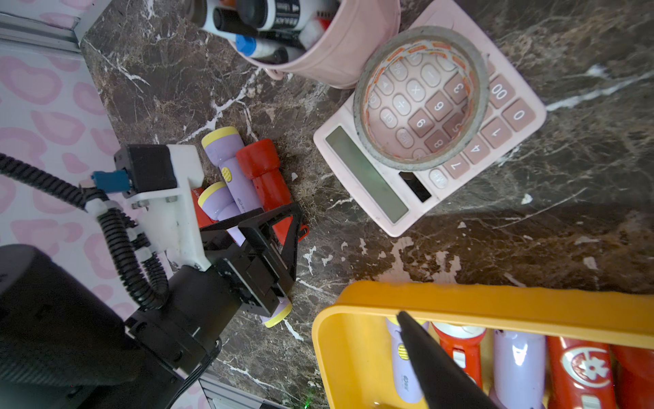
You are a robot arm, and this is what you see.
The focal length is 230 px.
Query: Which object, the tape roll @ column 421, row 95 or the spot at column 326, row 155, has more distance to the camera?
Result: the spot at column 326, row 155
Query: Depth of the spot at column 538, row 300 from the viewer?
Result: roughly 18.0 centimetres
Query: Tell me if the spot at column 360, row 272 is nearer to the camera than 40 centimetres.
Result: yes
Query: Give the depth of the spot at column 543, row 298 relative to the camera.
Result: roughly 18.1 centimetres
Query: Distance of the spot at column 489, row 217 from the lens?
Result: roughly 20.7 centimetres
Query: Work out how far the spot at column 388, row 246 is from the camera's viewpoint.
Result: roughly 25.0 centimetres
